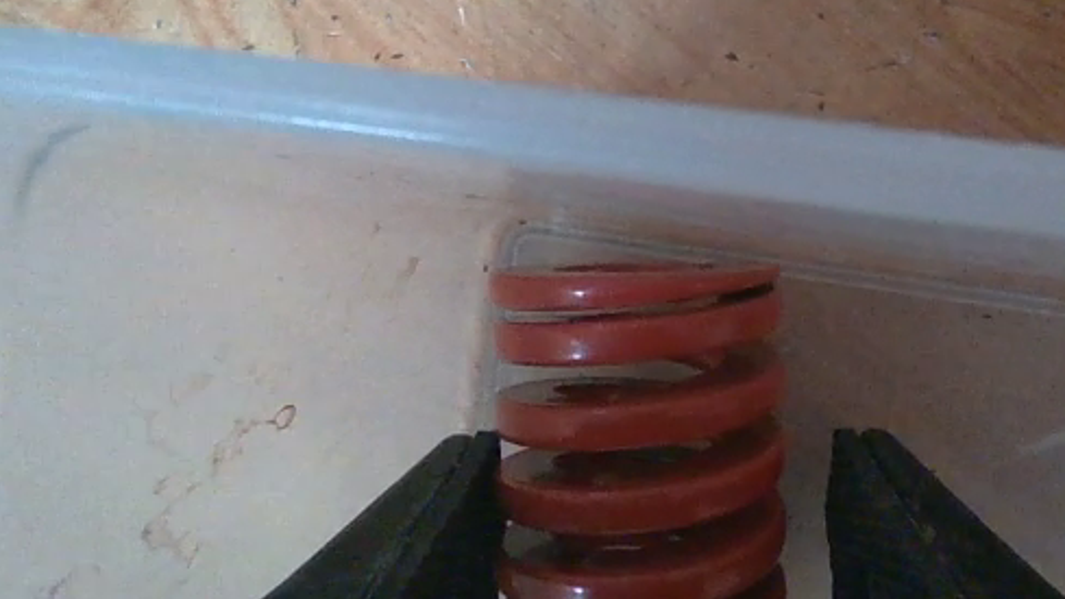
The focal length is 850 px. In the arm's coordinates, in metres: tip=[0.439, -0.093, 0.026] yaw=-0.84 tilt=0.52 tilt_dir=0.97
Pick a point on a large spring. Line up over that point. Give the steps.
Large spring: pixel (643, 582)
Where the gripper would land: (661, 476)
Gap right in the picture ≈ 0.001 m
Gap up in the picture ≈ -0.003 m
Picture right, in the arm's axes = (cos(yaw), sin(yaw)) = (cos(-0.84), sin(-0.84)) = (0.667, -0.745)
Picture up, in the arm's axes = (-sin(yaw), cos(yaw)) = (0.745, 0.667)
Move = gap right × picture right + gap up × picture up = 0.001 × (0.667, -0.745) + (-0.003) × (0.745, 0.667) = (-0.002, -0.003) m
New position = tip + move = (0.439, -0.093) + (-0.002, -0.003) = (0.437, -0.096) m
Length of the move = √((-0.002)² + (-0.003)²) = 0.004 m
Lined up before moving (within 0.02 m)? 0.004 < 0.02, so yes
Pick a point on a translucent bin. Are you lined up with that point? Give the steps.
Translucent bin: pixel (216, 260)
Where the gripper would land: (661, 476)
Gap right in the picture ≈ -0.064 m
Gap up in the picture ≈ 0.024 m
Picture right, in the arm's axes = (cos(yaw), sin(yaw)) = (cos(-0.84), sin(-0.84)) = (0.667, -0.745)
Picture up, in the arm's axes = (-sin(yaw), cos(yaw)) = (0.745, 0.667)
Move = gap right × picture right + gap up × picture up = -0.064 × (0.667, -0.745) + 0.024 × (0.745, 0.667) = (-0.025, 0.064) m
New position = tip + move = (0.439, -0.093) + (-0.025, 0.064) = (0.414, -0.029) m
Length of the move = √((-0.025)² + 0.064²) = 0.069 m
Lined up (within 0.02 m)? 0.069 ≥ 0.02, so no
